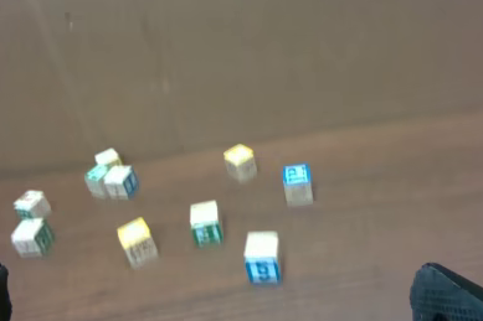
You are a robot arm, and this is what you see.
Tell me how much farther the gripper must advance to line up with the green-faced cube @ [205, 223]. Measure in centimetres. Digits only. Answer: 27.1
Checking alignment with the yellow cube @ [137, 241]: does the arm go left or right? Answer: left
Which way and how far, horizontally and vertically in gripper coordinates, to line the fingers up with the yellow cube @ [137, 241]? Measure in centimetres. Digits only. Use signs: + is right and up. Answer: [-8.8, -20.4]
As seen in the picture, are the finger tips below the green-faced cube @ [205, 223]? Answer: yes
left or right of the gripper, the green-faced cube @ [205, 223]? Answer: left
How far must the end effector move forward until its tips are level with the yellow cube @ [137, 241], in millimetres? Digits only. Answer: 263
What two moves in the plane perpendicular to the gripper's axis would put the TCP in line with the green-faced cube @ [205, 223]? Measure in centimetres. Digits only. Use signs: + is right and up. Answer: [-1.7, -18.7]
